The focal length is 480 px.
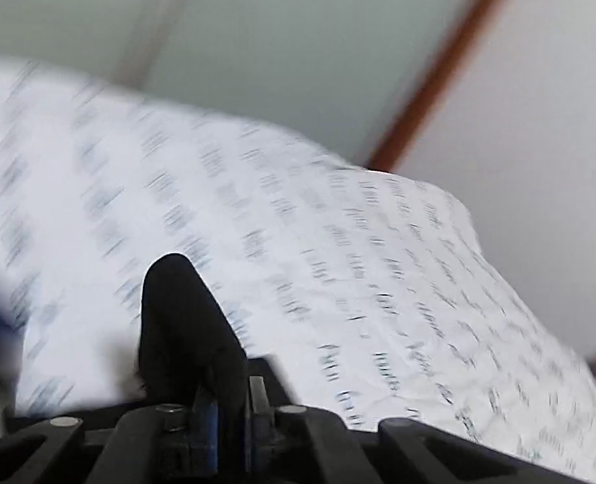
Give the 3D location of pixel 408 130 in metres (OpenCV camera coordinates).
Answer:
(0.316, -0.314, 1.308)

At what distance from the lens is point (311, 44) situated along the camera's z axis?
3.326ft

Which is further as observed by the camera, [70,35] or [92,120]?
[70,35]

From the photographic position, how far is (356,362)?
0.36 meters

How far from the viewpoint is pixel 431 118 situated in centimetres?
129.4

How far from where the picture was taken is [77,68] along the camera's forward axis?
2.430 feet

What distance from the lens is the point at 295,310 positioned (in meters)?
0.36

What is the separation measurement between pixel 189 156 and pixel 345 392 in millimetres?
261

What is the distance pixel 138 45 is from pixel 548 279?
1.02 m

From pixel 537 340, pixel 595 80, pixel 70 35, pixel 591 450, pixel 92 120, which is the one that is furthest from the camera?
pixel 595 80

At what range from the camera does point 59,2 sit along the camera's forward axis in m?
0.64

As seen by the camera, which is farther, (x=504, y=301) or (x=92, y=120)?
(x=504, y=301)

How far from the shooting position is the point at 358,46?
109.2cm

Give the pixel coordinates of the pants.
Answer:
(186, 323)

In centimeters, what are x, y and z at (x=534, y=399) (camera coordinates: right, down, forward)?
(27.4, 17.1, 47.6)

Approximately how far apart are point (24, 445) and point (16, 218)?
0.25m

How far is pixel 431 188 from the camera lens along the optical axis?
2.525ft

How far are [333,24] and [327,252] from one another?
2.430ft
